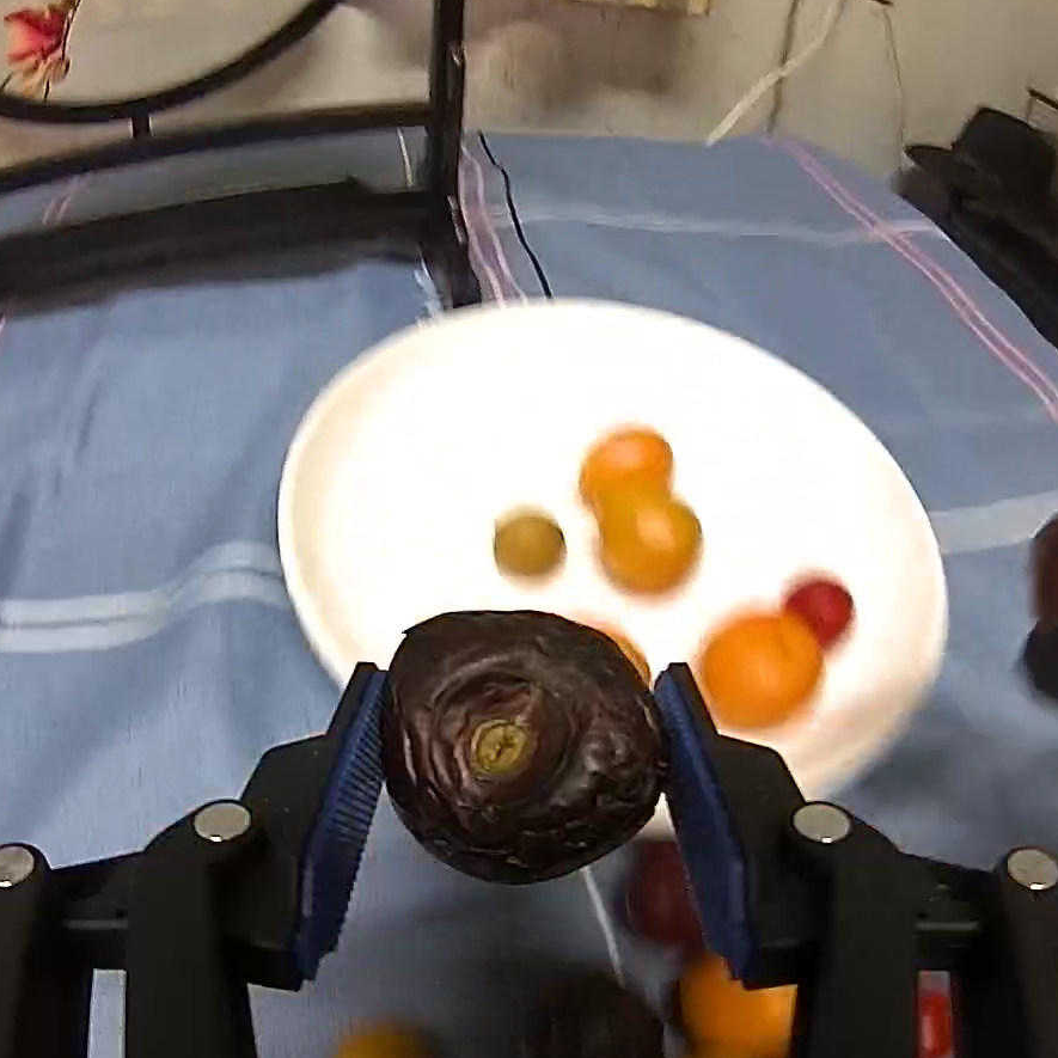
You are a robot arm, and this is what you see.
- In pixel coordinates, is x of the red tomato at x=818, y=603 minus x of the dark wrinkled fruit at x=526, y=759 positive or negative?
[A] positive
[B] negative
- [A] positive
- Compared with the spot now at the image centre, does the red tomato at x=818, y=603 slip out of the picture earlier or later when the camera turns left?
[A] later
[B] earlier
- [B] earlier
